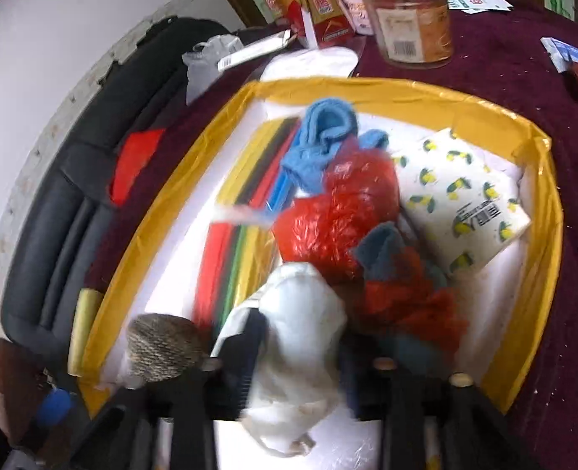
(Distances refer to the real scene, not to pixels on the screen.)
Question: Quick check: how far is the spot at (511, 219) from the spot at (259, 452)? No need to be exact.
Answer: 18 cm

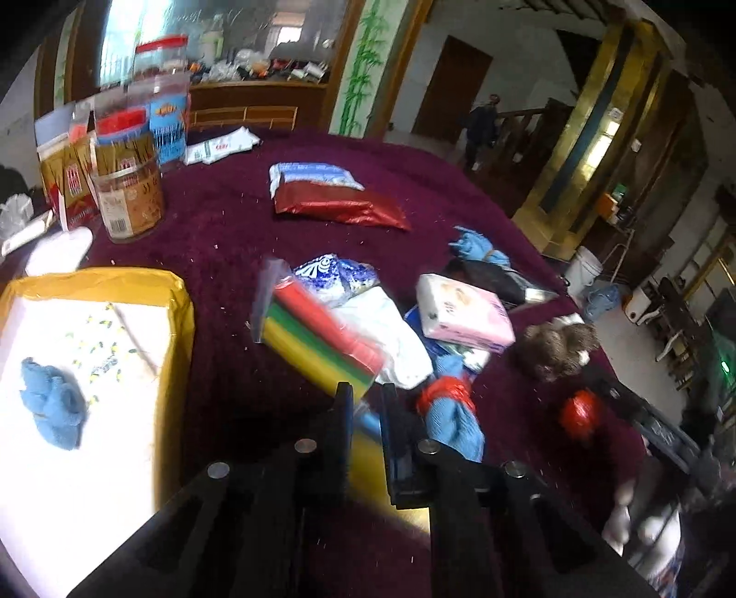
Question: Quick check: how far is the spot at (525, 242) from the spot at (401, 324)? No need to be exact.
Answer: 38 cm

